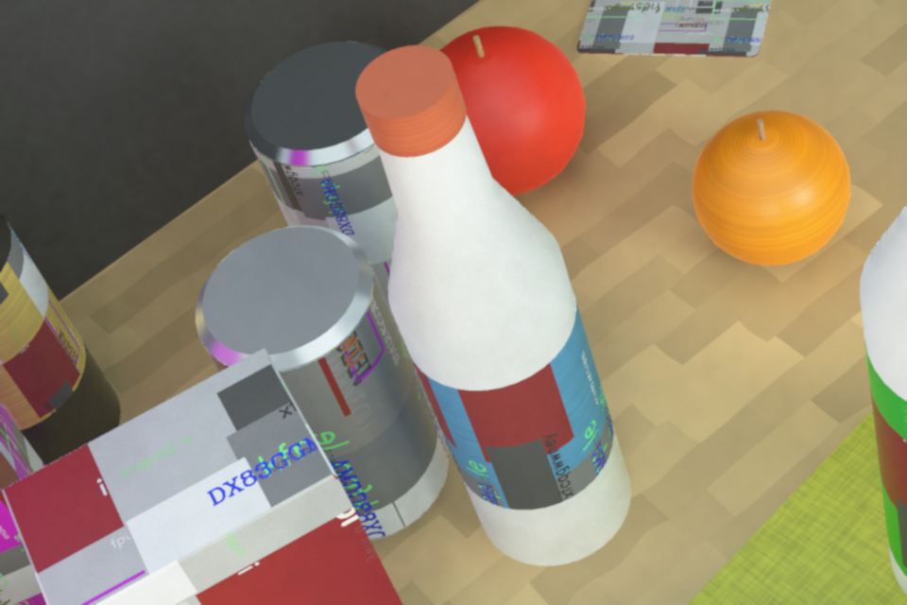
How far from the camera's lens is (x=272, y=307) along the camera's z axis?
2.186ft

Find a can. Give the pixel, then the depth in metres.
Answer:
(333, 364), 0.658 metres

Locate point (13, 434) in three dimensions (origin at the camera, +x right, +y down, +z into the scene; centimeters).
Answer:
(-16.1, 4.8, 69.5)

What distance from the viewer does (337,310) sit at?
2.160 ft

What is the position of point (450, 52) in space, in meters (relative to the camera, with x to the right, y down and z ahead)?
(-0.001, -0.107, 0.808)

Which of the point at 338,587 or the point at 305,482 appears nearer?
the point at 305,482

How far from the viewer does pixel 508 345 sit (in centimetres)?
61.5

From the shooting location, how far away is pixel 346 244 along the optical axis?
67.7 centimetres

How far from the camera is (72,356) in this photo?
77.2 centimetres

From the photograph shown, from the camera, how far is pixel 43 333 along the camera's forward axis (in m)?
0.750

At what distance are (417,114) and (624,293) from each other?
10.15 inches

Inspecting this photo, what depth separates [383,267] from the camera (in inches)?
29.84

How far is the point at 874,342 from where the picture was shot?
0.567m

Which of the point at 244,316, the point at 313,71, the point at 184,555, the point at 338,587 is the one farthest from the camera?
the point at 313,71

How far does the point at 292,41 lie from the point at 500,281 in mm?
300

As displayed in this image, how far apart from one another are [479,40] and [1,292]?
0.731 feet

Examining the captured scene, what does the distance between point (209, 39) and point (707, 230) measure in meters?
0.238

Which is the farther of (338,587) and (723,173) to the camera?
(723,173)
